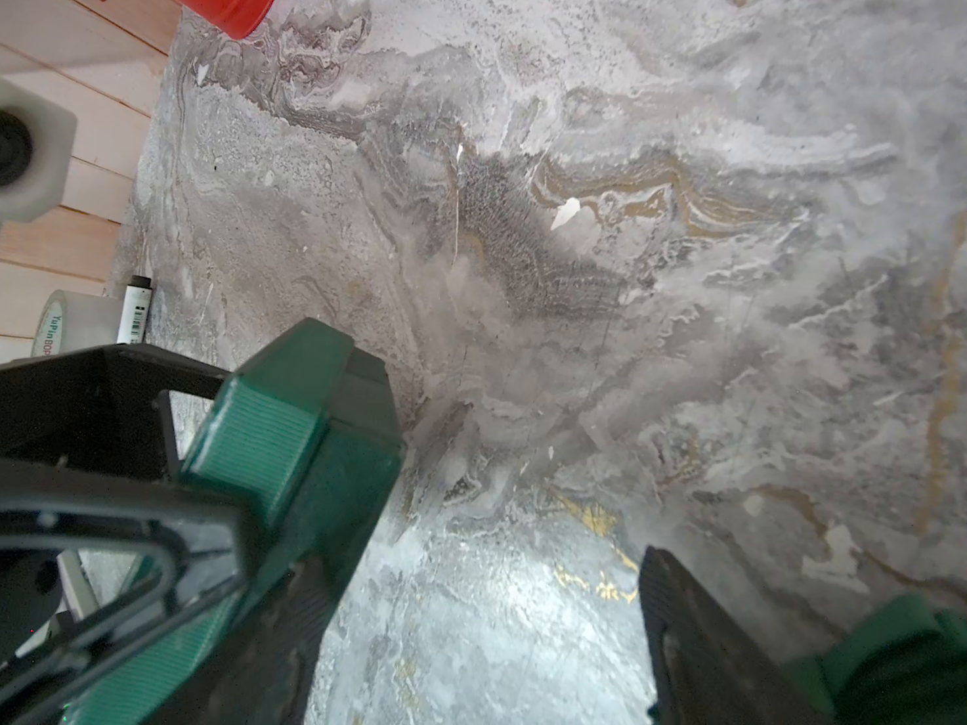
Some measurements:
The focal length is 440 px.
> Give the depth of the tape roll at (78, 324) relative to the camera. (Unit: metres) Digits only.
0.356
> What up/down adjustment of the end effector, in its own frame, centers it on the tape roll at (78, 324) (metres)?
down 0.070
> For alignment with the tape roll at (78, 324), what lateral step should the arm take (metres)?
left 0.335
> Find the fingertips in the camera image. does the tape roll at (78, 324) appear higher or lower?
higher
